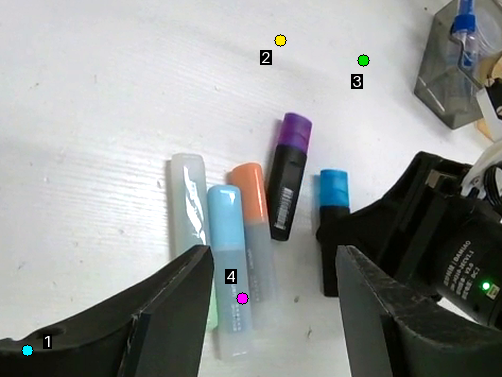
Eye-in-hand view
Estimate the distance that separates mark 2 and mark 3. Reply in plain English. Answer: Measured in 3D, the distance from mark 2 to mark 3 is 10.3 cm.
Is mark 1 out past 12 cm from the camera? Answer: no
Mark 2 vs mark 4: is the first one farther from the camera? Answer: yes
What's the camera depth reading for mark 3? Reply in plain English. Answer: Mark 3 is at a depth of 43.0 cm.
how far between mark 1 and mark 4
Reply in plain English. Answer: Mark 1 and mark 4 are 23.7 cm apart.
